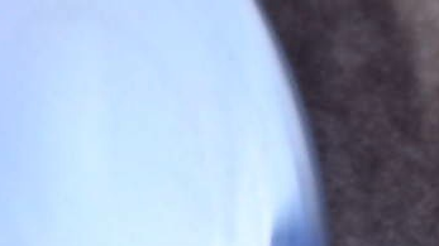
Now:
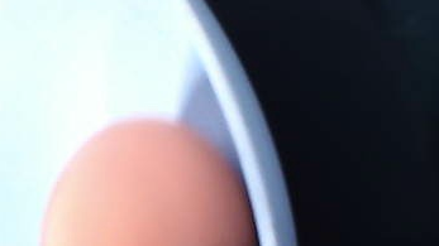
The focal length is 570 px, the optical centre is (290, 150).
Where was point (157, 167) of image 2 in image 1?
out of view
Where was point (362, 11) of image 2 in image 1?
out of view
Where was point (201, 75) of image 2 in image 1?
out of view
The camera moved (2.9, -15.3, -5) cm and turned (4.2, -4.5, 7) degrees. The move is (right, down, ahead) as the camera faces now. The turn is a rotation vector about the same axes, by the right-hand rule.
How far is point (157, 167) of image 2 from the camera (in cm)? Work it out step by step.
Match in image 1: out of view, so can't triangulate
Depth by eye ≈ 10.5 cm
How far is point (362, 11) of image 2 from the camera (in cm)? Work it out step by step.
Match in image 1: out of view, so can't triangulate
Depth by eye ≈ 11.7 cm
